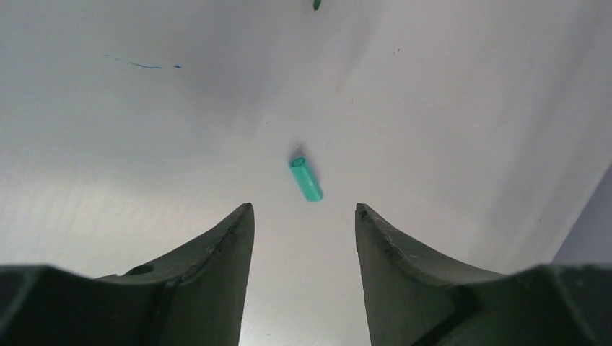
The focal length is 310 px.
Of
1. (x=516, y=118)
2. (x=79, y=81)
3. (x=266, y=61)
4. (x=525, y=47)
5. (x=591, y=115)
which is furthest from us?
(x=591, y=115)

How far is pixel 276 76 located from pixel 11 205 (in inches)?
5.21

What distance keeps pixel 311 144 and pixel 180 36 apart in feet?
0.312

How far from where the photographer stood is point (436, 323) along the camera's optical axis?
0.058 meters

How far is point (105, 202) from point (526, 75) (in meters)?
0.374

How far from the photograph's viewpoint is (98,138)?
13.6cm

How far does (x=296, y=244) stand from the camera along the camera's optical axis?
0.222m

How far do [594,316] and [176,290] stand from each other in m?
0.063

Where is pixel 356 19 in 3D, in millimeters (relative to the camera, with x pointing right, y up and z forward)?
(29, 93, 185)

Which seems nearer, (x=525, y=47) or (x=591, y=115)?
(x=525, y=47)

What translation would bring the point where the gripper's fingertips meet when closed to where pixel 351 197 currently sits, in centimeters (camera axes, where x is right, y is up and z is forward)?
(3.5, 0.0, 8.6)

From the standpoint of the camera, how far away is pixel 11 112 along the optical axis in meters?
0.119

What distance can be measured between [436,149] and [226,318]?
23.3 centimetres

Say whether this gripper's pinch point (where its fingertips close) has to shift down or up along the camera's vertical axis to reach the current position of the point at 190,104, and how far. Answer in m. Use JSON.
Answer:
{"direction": "up", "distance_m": 0.052}

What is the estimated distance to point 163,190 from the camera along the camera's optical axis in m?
0.160

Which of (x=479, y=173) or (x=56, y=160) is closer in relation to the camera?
(x=56, y=160)

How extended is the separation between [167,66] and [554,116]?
0.437 m

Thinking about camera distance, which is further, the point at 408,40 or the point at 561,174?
the point at 561,174

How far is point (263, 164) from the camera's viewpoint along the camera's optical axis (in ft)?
0.609

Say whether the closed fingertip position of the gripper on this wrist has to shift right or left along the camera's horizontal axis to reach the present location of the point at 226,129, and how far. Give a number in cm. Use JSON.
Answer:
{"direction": "left", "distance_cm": 4.2}

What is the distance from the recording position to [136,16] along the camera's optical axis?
0.422ft

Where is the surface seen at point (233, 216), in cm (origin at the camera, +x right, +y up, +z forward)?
(-3.0, -1.7, 12.5)

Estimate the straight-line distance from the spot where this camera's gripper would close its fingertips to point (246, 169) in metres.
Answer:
0.050

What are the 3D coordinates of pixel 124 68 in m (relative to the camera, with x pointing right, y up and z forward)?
(-0.079, 0.046, 0.133)

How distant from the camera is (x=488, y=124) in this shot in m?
0.304

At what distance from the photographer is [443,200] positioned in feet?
1.010

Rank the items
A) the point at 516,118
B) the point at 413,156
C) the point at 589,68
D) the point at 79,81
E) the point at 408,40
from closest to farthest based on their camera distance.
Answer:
1. the point at 79,81
2. the point at 408,40
3. the point at 413,156
4. the point at 516,118
5. the point at 589,68
